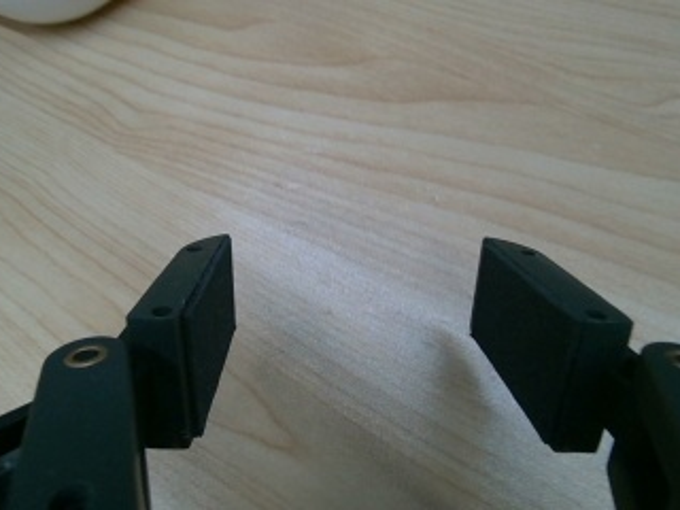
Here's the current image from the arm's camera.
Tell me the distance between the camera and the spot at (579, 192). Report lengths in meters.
Roughly 0.139 m
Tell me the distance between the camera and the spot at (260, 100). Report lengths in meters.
Roughly 0.161 m
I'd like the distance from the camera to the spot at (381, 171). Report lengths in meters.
Roughly 0.144 m
